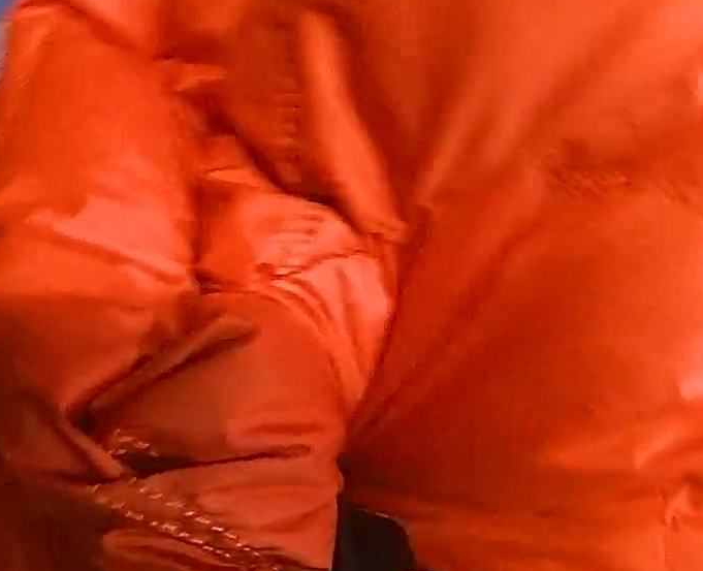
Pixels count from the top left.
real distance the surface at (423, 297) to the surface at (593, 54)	0.055 meters
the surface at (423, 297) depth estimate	0.114 meters
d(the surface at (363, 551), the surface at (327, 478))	0.013 meters
